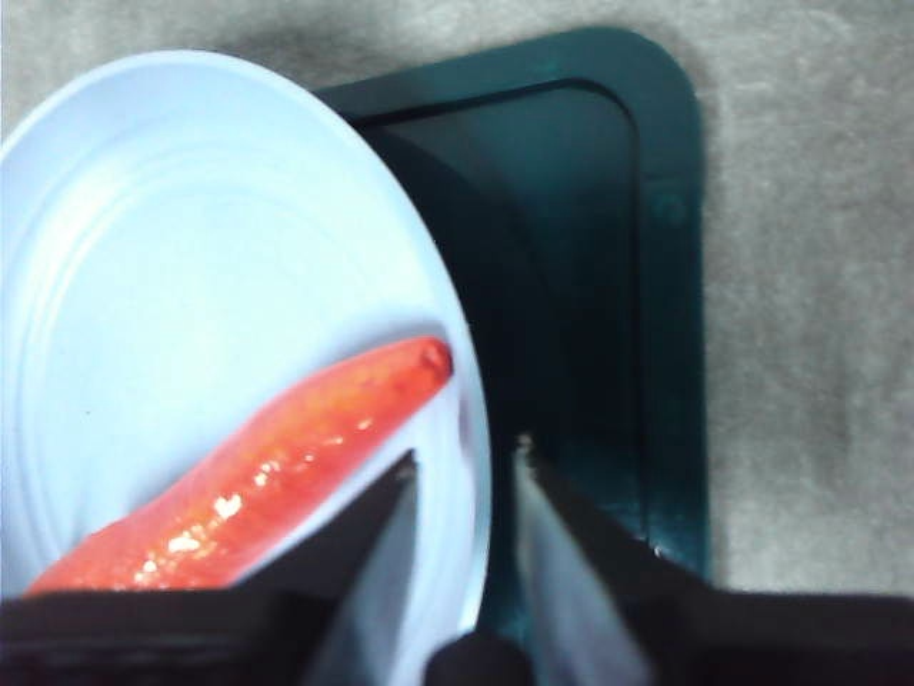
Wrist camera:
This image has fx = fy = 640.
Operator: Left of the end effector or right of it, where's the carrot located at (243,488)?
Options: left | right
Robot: left
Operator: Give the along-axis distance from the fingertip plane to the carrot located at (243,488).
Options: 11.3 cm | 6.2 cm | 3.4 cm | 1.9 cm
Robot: 1.9 cm
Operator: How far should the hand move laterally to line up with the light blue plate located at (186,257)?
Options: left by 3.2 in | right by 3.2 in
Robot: left by 3.2 in
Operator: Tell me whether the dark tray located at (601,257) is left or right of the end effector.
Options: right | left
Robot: right
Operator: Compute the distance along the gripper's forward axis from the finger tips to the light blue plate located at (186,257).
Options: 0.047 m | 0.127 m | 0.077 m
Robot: 0.077 m
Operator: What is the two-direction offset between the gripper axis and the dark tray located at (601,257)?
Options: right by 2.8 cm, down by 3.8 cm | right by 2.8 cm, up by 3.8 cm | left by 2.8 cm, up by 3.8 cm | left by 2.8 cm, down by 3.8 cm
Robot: right by 2.8 cm, up by 3.8 cm
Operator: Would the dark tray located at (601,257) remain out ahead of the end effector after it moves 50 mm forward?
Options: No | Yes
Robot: No
